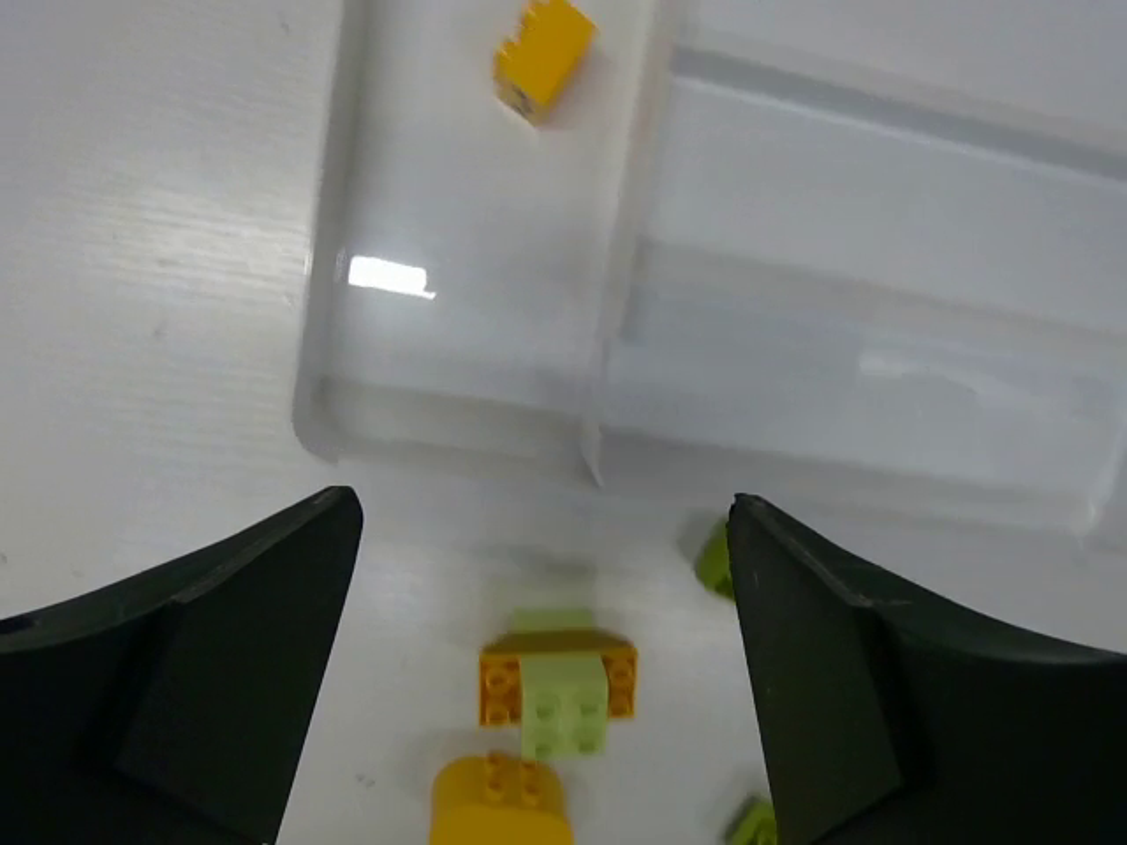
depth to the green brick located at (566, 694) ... 25 centimeters
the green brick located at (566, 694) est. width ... 3 centimeters
